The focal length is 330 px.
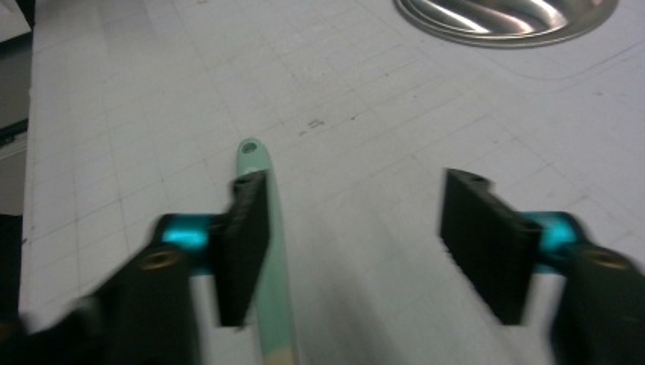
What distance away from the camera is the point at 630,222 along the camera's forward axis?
0.132m

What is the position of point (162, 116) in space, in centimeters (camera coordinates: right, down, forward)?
(-10.0, -4.1, 20.6)

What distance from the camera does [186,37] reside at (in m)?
0.254

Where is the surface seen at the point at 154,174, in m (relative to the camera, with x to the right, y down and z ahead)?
(-0.091, -0.004, 0.179)

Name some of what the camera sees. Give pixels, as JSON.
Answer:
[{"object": "spatula handle", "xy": [259, 163]}]

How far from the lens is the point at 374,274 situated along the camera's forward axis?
134mm

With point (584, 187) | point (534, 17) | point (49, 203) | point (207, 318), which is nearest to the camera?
point (207, 318)

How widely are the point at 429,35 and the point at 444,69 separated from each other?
0.036 meters

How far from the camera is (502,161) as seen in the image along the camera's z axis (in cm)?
15.5

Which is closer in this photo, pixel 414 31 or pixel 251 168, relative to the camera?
pixel 251 168

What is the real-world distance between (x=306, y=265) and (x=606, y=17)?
0.229 m

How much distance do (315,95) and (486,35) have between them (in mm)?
112

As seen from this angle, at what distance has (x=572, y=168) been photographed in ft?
0.489

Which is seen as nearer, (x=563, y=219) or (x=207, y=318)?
(x=563, y=219)

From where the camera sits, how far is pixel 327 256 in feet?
0.461

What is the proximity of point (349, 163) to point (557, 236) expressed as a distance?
0.105 metres

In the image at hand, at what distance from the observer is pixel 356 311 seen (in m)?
0.127

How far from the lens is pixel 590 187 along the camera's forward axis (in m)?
0.143
